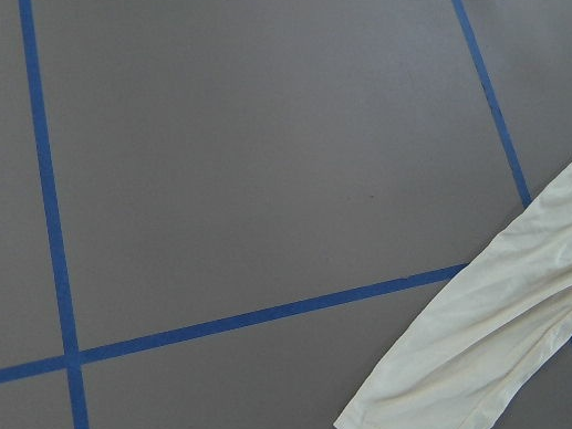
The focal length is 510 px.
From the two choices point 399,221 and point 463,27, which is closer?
point 399,221

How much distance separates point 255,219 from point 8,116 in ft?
0.703

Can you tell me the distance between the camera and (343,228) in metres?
0.433

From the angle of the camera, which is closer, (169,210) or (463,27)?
(169,210)

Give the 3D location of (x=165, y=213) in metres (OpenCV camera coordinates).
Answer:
(-0.097, 0.000, 0.419)

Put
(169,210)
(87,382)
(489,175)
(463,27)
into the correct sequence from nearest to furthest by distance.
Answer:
(87,382) < (169,210) < (489,175) < (463,27)

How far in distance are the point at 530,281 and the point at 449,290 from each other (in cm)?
7.3

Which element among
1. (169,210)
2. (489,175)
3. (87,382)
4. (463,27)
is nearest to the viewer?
(87,382)

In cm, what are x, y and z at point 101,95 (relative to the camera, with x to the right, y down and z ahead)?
(-15.4, -9.9, 44.2)

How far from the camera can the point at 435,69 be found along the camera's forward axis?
490 millimetres

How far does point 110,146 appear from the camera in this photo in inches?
16.94

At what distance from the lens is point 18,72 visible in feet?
1.442

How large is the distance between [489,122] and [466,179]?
6.6 centimetres

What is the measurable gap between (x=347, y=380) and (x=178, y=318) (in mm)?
140

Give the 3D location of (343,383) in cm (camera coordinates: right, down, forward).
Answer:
(4.5, 13.2, 39.6)

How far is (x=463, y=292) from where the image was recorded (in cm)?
42.6

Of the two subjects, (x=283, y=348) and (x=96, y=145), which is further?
(x=96, y=145)

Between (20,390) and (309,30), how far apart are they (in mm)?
382

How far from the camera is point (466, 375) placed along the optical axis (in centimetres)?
40.3

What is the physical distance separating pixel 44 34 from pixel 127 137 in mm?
117

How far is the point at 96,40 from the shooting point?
45.6 cm

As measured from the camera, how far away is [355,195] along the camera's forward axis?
1.454ft

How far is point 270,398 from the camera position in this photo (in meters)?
0.387
